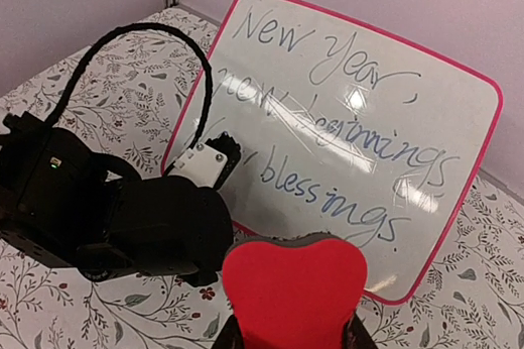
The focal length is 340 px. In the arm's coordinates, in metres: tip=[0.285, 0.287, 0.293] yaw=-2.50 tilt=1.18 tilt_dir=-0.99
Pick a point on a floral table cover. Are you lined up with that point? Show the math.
Floral table cover: pixel (496, 324)
Spot straight below the gripper: (293, 327)
Offset right in the image ≈ 0.317 m
Offset up in the image ≈ 0.043 m
Image right, in the arm's axes = (cos(yaw), sin(yaw)) = (cos(-2.50), sin(-2.50)) = (-0.801, -0.598)
Image up, in the arm's axes = (-sin(yaw), cos(yaw)) = (0.598, -0.801)
Move = offset right × image right + offset up × image up = 0.317 × (-0.801, -0.598) + 0.043 × (0.598, -0.801) = (-0.228, -0.224) m
Goal = tip + move = (0.285, 0.287) + (-0.228, -0.224) = (0.057, 0.063) m
Distance to move = √((-0.228)² + (-0.224)²) = 0.320 m
Lined up (within 0.02 m)? 0.320 ≥ 0.02, so no
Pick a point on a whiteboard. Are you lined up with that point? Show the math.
Whiteboard: pixel (362, 128)
Spot straight below the gripper: (293, 327)
Offset right in the image ≈ 0.099 m
Offset up in the image ≈ 0.237 m
Image right, in the arm's axes = (cos(yaw), sin(yaw)) = (cos(-2.50), sin(-2.50)) = (-0.801, -0.598)
Image up, in the arm's axes = (-sin(yaw), cos(yaw)) = (0.598, -0.801)
Move = offset right × image right + offset up × image up = 0.099 × (-0.801, -0.598) + 0.237 × (0.598, -0.801) = (0.062, -0.249) m
Goal = tip + move = (0.285, 0.287) + (0.062, -0.249) = (0.347, 0.038) m
Distance to move = √(0.062² + (-0.249)²) = 0.257 m
Lined up (within 0.02 m)? 0.257 ≥ 0.02, so no
